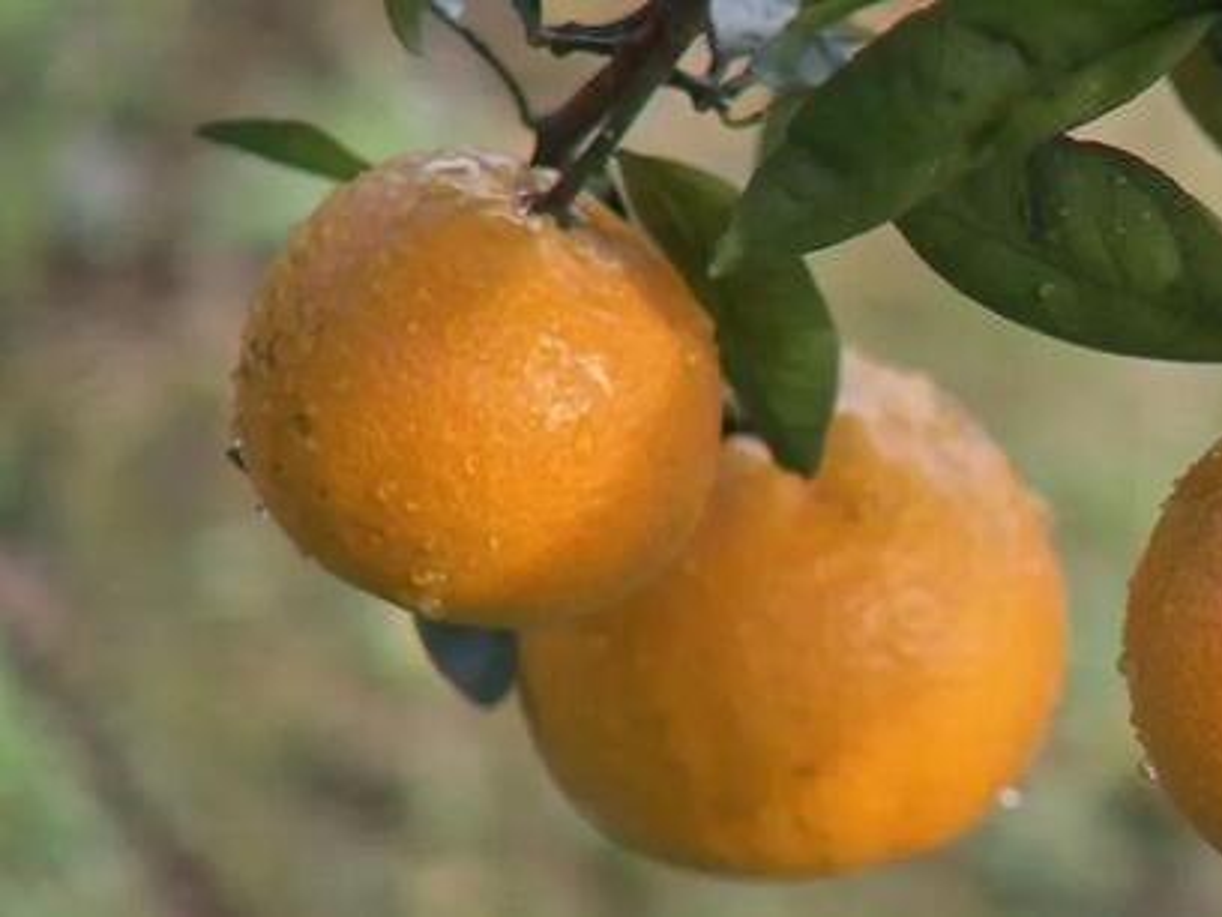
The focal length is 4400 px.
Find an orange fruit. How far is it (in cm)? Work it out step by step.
Location: (819, 654)
Opposite edges: (591, 816), (1034, 504)
Size in the image = sqrt((1034 - 591)^2 + (816 - 504)^2) = 542 px
Physical size: about 7.8 cm
Distance = focal length * physical size / size in the image = 4400 * 7.8 / 542 = 63.3 cm
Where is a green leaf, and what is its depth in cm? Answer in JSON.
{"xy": [1103, 259], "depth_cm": 53.7}
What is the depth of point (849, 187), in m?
0.502
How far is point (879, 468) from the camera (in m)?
0.642
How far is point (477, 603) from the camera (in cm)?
55.8
